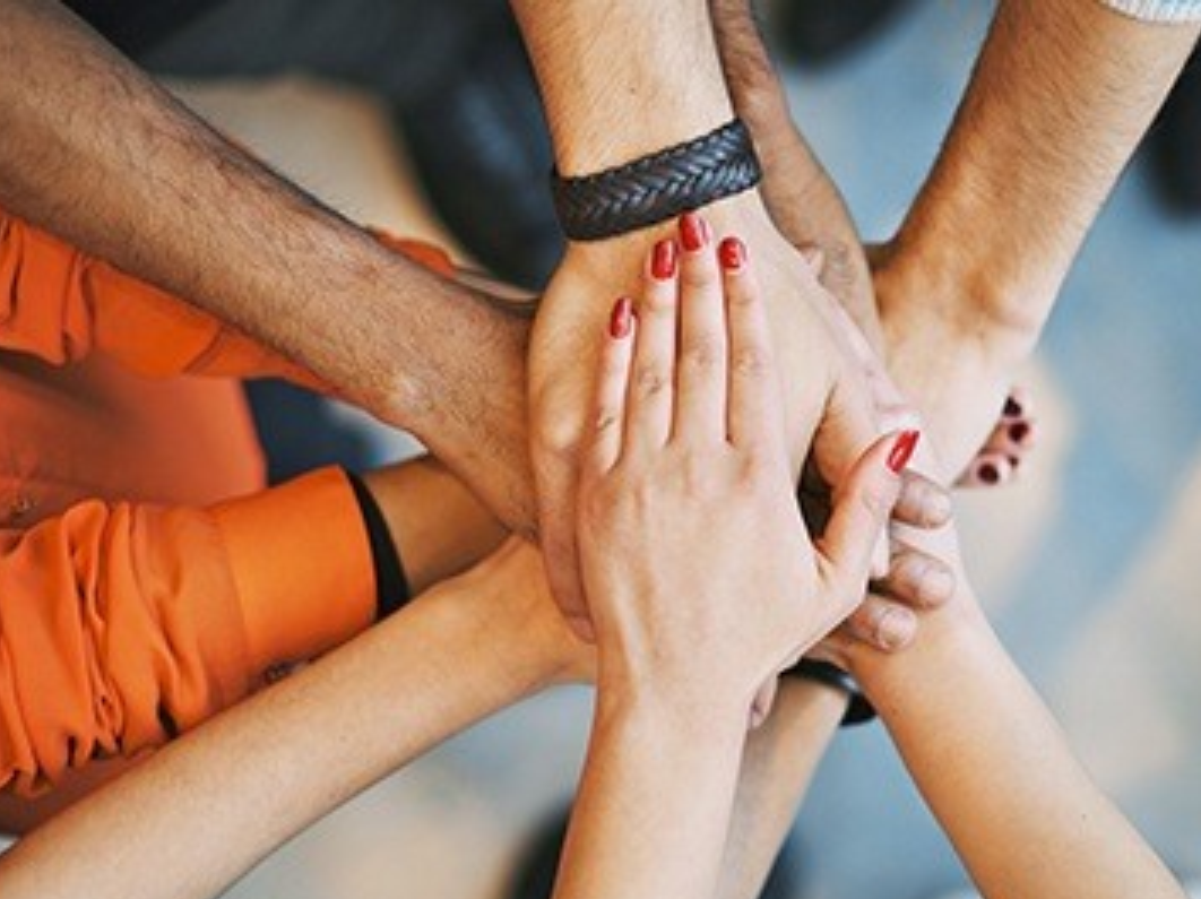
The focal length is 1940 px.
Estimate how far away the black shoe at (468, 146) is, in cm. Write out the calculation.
Edges: (466, 52), (543, 284)
Physical size across the view ~ 16.0 cm
Apparent size = sqrt((543 - 466)**2 + (284 - 52)**2) = 244 px
Distance = focal length * physical size / apparent size = 1940 * 16.0 / 244 = 127.2 cm
